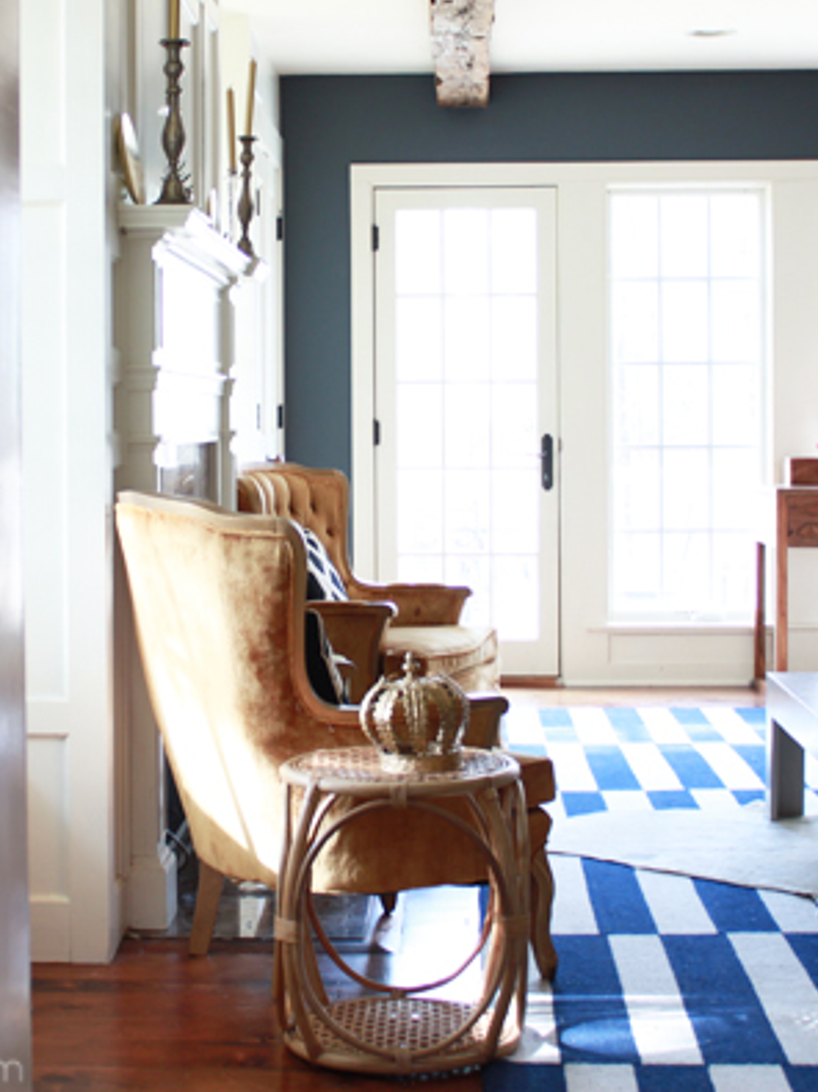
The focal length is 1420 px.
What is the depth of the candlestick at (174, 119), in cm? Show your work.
Edge pixels: (174, 36), (173, 204)
Actual span: about 37.6 cm
Apparent span = sqrt((174 - 173)^2 + (204 - 36)^2) = 168 px
Depth = focal length * actual span / apparent span = 1420 * 37.6 / 168 = 317.8 cm
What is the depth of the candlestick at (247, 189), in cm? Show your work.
Edge pixels: (247, 132), (247, 256)
Actual span: about 33.5 cm
Apparent span = 256 - 132 = 124 px
Depth = focal length * actual span / apparent span = 1420 * 33.5 / 124 = 383.6 cm
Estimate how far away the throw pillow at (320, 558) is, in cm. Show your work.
Edge pixels: (308, 528), (323, 601)
Actual span: about 19.5 cm
Apparent span = sqrt((323 - 308)^2 + (601 - 528)^2) = 75 px
Depth = focal length * actual span / apparent span = 1420 * 19.5 / 75 = 369.2 cm
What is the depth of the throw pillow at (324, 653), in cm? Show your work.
Edge pixels: (317, 612), (330, 702)
Actual span: about 17.9 cm
Apparent span = sqrt((330 - 317)^2 + (702 - 612)^2) = 91 px
Depth = focal length * actual span / apparent span = 1420 * 17.9 / 91 = 279.3 cm
